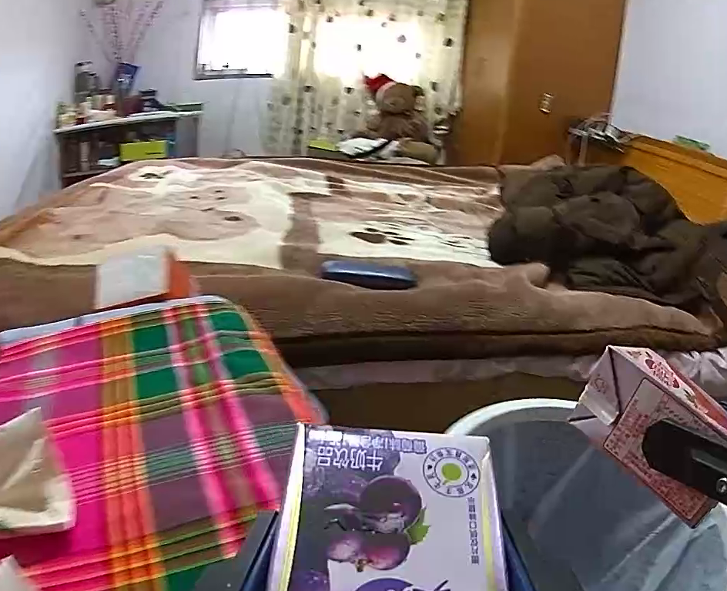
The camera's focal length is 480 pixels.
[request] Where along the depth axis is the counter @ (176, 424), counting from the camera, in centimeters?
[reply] 29.6 cm
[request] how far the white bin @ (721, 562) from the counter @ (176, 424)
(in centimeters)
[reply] 39.2 cm
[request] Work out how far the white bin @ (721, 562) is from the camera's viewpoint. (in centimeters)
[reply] 21.7 cm
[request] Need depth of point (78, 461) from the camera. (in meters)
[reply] 0.252 m
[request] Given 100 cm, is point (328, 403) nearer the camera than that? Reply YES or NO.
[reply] YES
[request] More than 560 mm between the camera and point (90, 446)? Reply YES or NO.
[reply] NO
